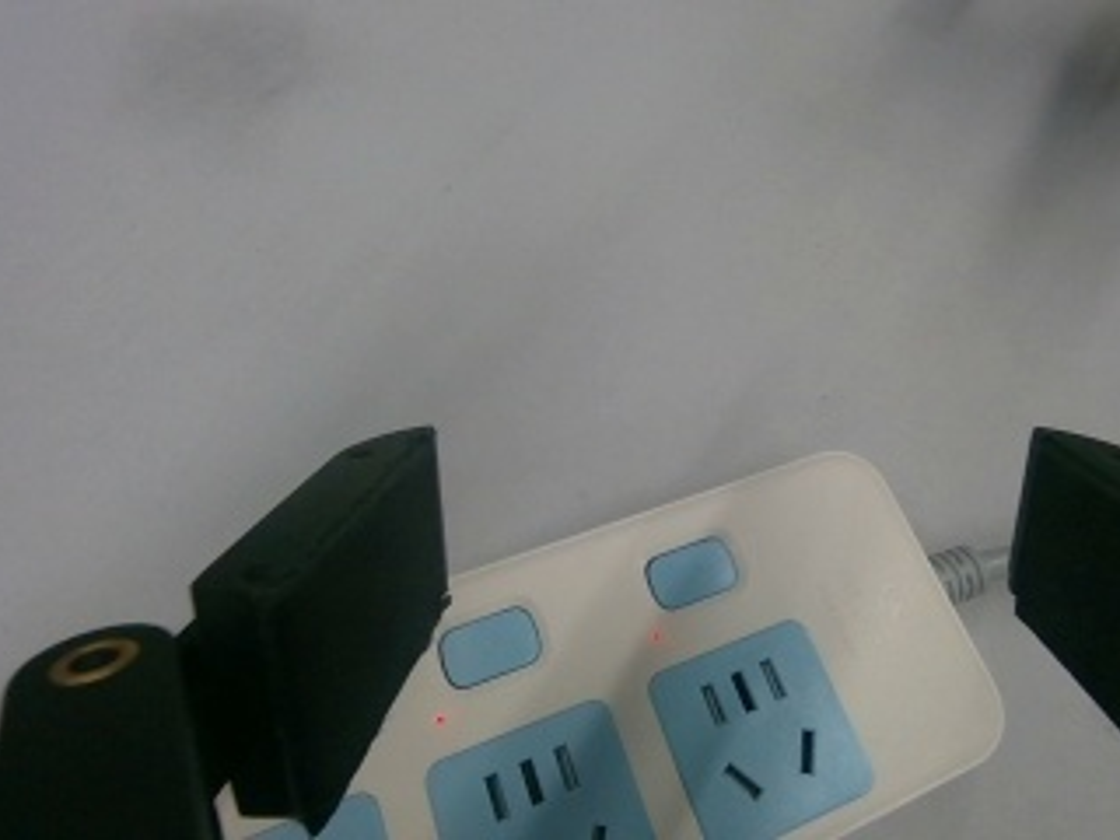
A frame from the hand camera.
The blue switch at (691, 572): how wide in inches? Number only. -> 0.4
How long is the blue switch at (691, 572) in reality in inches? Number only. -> 0.7
